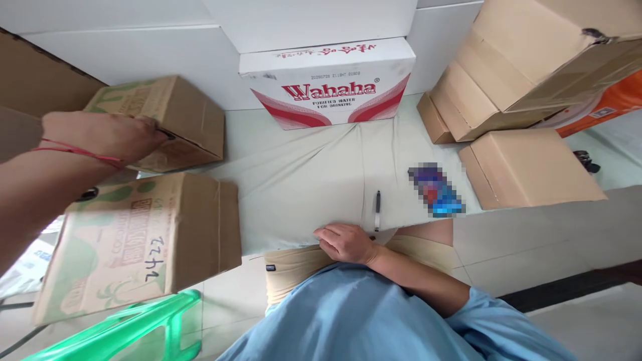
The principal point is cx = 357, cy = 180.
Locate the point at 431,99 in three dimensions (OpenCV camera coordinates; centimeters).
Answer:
(19.6, -28.7, 42.1)

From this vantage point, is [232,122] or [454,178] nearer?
[454,178]

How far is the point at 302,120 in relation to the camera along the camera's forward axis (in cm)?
43.8

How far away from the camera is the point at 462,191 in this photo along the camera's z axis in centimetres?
38.8

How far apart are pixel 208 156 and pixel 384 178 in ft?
1.369

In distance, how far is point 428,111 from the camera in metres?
0.440

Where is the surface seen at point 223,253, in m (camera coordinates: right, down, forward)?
(-0.246, 0.176, 0.290)

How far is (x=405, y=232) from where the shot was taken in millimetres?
492

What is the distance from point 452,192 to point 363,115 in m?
0.364

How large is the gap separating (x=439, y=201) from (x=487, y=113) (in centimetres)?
25.7

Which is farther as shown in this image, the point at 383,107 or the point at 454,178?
the point at 383,107

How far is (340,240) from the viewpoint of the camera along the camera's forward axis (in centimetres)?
28.7

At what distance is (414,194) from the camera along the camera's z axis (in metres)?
0.412

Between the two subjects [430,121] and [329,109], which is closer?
[329,109]

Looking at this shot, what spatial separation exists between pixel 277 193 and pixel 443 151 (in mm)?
454

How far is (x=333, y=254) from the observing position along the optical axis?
0.996ft

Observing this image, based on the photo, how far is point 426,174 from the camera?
0.406m

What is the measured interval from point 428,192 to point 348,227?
0.763 ft

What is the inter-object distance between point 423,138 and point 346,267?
483 mm

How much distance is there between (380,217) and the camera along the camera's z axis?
36.5cm

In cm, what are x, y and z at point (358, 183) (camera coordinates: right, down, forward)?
(0.1, 0.9, 39.8)
